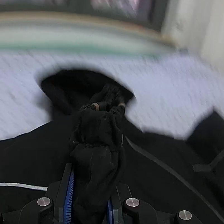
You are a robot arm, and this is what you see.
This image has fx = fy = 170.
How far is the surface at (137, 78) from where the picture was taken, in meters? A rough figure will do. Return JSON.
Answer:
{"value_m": 0.74}
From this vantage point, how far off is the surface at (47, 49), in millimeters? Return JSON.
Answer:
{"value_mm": 694}
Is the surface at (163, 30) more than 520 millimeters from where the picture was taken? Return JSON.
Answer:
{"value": true}
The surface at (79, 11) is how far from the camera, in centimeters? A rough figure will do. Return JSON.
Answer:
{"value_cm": 83}
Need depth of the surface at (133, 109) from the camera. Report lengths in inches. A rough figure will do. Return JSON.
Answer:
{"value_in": 21}
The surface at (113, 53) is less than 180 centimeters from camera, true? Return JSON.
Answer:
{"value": true}
